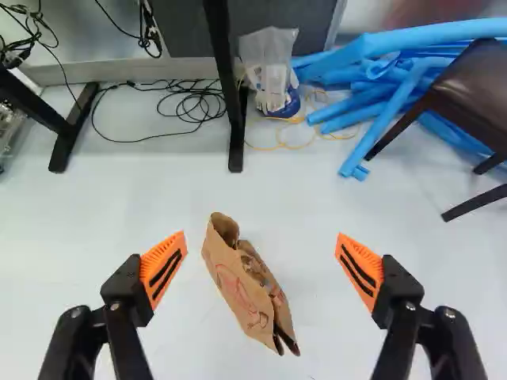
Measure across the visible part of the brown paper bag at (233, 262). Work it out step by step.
Actual size ≈ 32.0 cm
Edges: (209, 221), (279, 337)
Size in the image = √((279 - 209)² + (337 - 221)²) = 135 px
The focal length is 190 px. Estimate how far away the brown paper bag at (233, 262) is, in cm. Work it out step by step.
Depth = focal length · actual size / size in the image = 190 · 32.0 / 135 = 45.0 cm
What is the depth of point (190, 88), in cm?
110.3
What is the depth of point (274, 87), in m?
0.87
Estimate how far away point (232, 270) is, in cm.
52.1
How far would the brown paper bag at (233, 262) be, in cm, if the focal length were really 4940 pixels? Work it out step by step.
Depth = focal length · actual size / size in the image = 4940 · 32.0 / 135 = 1171.0 cm
